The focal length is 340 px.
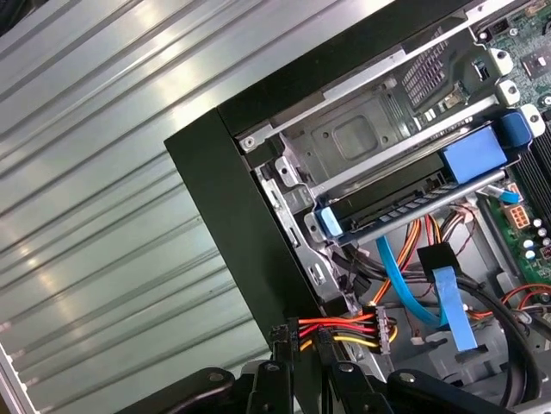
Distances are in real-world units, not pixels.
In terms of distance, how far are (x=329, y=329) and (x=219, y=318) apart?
9.07 inches

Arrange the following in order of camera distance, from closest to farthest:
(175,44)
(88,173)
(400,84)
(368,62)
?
(368,62) → (400,84) → (175,44) → (88,173)

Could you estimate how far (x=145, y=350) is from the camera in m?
0.39

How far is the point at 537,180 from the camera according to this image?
0.960 ft

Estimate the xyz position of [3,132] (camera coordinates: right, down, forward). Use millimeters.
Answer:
(-326, -94, 404)

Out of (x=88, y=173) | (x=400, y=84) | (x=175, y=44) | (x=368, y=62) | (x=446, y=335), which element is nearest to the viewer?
(x=368, y=62)

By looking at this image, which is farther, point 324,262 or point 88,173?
point 88,173

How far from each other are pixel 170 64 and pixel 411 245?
304 mm

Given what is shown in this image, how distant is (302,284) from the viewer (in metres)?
0.18

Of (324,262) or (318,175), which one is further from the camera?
(318,175)

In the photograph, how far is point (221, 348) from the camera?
0.38 m

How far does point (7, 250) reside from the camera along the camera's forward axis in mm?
416

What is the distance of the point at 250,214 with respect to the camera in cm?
18.1

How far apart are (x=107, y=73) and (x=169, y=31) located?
85 millimetres

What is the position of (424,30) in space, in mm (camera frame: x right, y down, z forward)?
(72, -87, 162)

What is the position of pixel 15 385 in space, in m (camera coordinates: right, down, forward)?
(-0.325, 0.218, 0.421)

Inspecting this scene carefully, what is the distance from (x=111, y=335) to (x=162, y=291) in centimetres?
8.7

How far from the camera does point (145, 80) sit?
14.58 inches

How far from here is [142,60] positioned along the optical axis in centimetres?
36.9

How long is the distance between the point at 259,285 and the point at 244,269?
0.01m

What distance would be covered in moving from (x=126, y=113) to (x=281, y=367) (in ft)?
1.16

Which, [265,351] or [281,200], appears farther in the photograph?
[265,351]

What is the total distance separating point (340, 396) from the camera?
92mm
